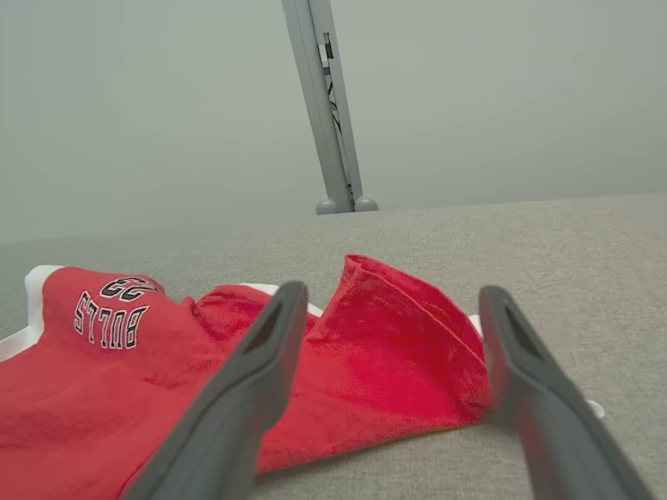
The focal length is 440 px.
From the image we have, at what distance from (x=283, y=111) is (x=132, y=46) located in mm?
241

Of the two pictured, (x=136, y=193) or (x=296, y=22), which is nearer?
(x=296, y=22)

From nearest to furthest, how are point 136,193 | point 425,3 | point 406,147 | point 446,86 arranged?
point 425,3, point 446,86, point 406,147, point 136,193

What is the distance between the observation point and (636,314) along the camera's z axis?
246 millimetres

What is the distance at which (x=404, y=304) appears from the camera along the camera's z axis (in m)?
0.21

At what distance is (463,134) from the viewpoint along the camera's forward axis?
65.2 cm

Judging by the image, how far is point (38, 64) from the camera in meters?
0.77

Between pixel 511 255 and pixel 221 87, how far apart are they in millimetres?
554

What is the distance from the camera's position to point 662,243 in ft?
0.99

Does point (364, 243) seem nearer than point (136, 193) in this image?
Yes

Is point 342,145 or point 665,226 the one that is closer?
point 665,226

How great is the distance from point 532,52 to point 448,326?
1.694ft

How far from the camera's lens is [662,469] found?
0.558 ft

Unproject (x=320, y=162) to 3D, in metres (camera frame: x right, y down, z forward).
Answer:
(-0.021, -0.144, 0.739)

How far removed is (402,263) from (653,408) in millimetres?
194

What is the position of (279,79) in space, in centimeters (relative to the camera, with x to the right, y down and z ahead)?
(-7.9, -25.4, 67.9)

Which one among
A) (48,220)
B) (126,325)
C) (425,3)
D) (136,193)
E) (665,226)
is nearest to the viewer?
(126,325)

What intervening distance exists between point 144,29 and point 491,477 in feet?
2.44

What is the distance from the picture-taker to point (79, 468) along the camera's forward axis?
21.4 centimetres

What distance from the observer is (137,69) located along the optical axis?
0.73m

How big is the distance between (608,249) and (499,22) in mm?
391

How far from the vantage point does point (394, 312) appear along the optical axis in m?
0.22

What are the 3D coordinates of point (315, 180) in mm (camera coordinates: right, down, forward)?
(-30, -117, 757)
